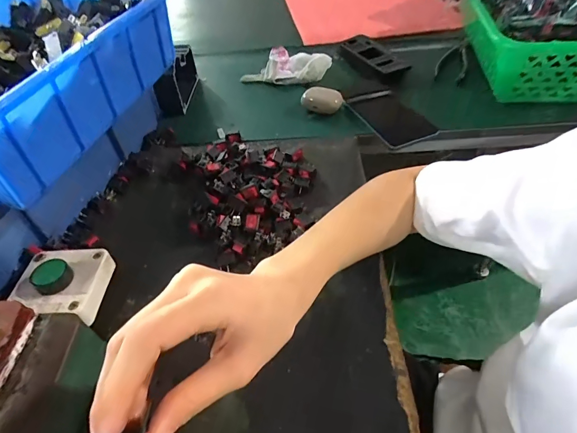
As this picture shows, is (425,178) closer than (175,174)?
Yes

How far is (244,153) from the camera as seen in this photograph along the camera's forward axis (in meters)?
0.464

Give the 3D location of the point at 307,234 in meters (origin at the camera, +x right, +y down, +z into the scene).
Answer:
(0.016, 0.015, 0.307)

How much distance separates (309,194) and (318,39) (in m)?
0.878

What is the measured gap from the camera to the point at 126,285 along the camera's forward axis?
36.6 cm

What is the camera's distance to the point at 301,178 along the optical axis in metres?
0.438

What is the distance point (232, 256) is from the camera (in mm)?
372

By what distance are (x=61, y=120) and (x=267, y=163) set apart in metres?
0.214

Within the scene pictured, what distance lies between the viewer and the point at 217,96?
0.608 meters

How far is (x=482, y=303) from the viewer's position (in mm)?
1060

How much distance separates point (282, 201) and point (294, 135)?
0.466 feet

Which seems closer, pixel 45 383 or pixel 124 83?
pixel 45 383

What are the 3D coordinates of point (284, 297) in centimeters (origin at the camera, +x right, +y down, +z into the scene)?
(-0.3, 5.0, 23.3)

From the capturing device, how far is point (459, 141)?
542mm

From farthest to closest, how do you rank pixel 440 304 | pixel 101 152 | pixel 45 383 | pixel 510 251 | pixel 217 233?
pixel 440 304 → pixel 101 152 → pixel 217 233 → pixel 510 251 → pixel 45 383

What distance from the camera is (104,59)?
357 mm

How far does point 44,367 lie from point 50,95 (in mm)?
210

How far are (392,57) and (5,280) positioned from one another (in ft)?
1.992

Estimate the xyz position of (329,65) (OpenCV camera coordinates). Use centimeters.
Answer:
(6.9, -25.6, 63.4)

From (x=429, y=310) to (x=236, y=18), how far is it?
38.15 inches

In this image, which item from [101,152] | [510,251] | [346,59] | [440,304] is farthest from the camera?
[440,304]

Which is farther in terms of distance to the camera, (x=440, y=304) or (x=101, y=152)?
(x=440, y=304)

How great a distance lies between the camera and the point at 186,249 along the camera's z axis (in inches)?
15.46
